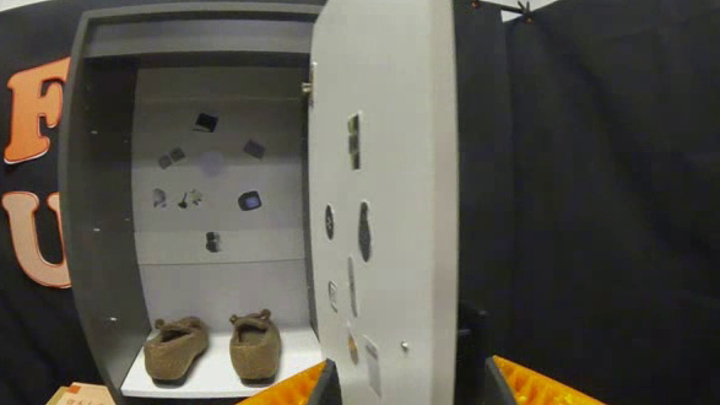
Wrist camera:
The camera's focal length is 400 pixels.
Check if the surface at x=217, y=119 is closer to camera than the cabinet at x=101, y=208. Write 1 for yes and 0 for no.
0

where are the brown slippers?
on the white bottom of the open cabinet

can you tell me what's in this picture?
an open grey and white cabinet with stickers on its back and door and a pair of brown slippers at the bottom, set against black fabric, with orange gripper fingers at the lower edge.

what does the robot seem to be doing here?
it looks like it's putting shoes into a cabinet or taking them out, though one photo can't show which.

Need depth of the surface at x=294, y=168 from the camera.
80.3 centimeters

